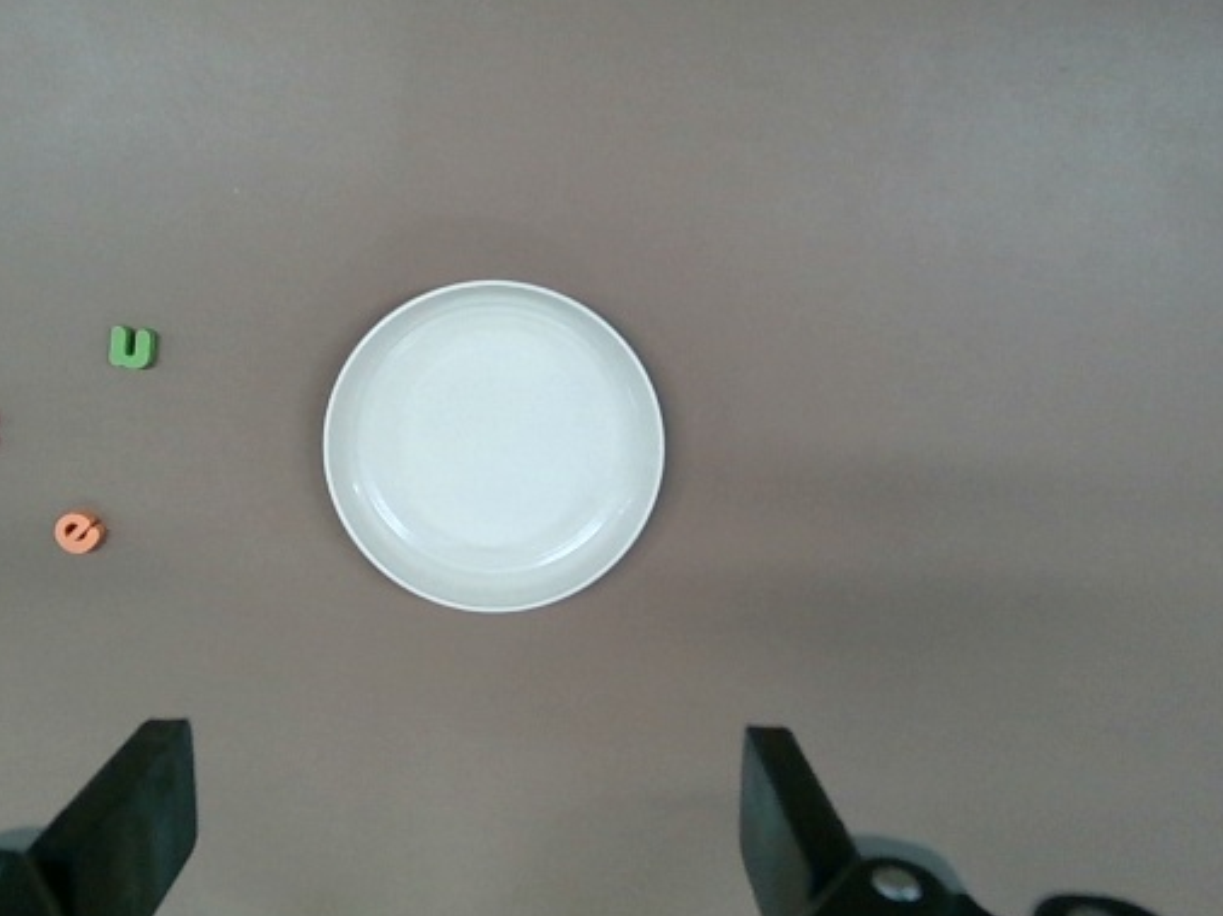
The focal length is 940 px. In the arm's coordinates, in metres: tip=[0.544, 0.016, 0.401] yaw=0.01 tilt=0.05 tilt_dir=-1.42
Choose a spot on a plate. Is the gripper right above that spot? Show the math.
Plate: at (491, 433)
Where the gripper would land: (508, 399)
Offset right in the picture ≈ -0.010 m
Offset up in the picture ≈ -0.021 m
Picture right, in the arm's axes = (cos(yaw), sin(yaw)) = (cos(0.01), sin(0.01)) = (1.000, 0.010)
Picture up, in the arm's axes = (-sin(yaw), cos(yaw)) = (-0.010, 1.000)
Move = offset right * picture right + offset up * picture up = -0.010 * (1.000, 0.010) + (-0.021) * (-0.010, 1.000) = (-0.010, -0.021) m
Target = tip + move = (0.544, 0.016) + (-0.010, -0.021) = (0.534, -0.005) m
Length of the move = sqrt((-0.010)^2 + (-0.021)^2) = 0.023 m
Lined up (within 0.02 m)? 0.023 >= 0.02, so no
